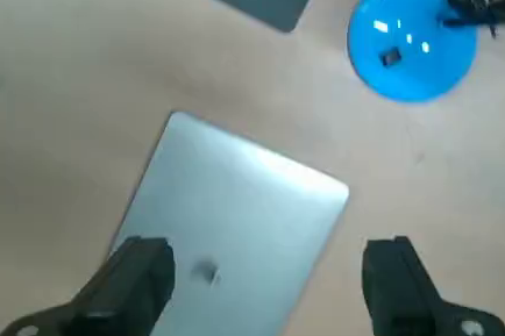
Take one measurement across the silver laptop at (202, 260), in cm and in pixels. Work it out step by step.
True size ≈ 21.5 cm
Endpoints: (122, 224), (295, 302)
Apparent size = √((295 − 122)² + (302 − 224)²) = 190 px
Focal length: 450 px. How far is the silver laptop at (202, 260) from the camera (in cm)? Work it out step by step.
Depth = focal length × true size / apparent size = 450 × 21.5 / 190 = 50.9 cm
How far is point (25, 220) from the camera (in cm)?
48.6
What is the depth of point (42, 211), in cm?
48.7
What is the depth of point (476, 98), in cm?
49.8
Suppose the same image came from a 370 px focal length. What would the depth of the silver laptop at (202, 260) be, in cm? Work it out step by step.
Depth = focal length × true size / apparent size = 370 × 21.5 / 190 = 41.9 cm
